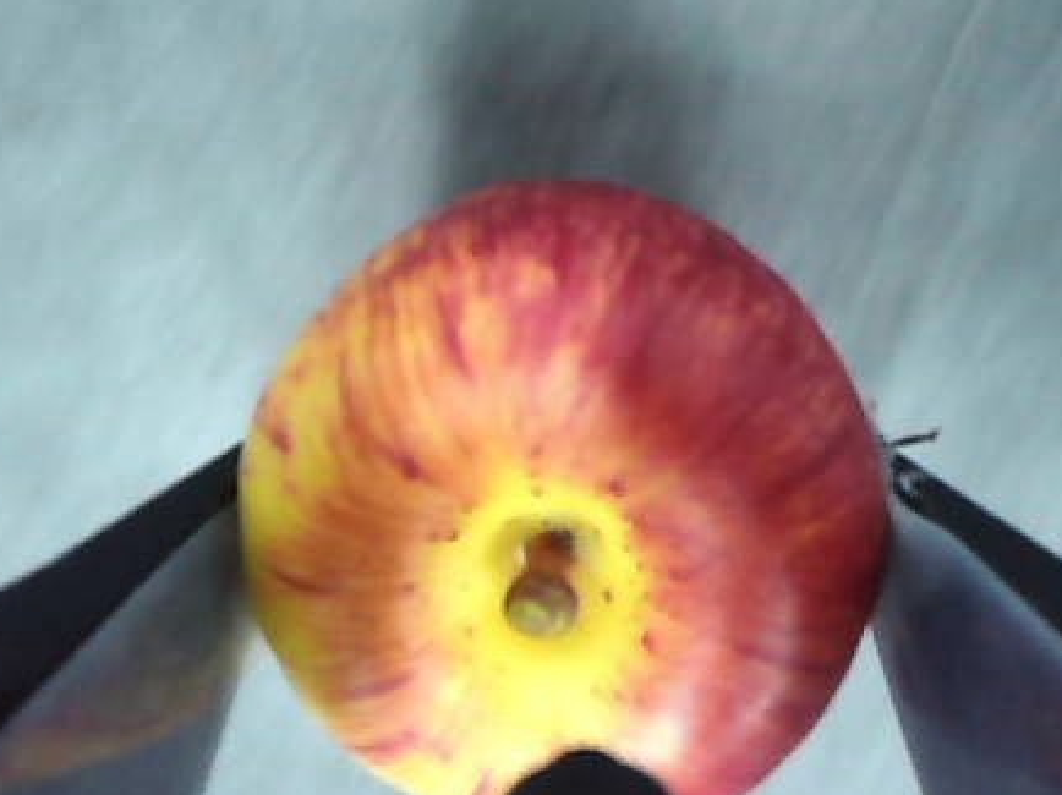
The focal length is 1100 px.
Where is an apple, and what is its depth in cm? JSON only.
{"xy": [564, 502], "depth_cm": 9.7}
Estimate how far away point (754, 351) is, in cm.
9.9
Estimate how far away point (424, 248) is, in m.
0.10
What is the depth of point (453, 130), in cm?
16.8
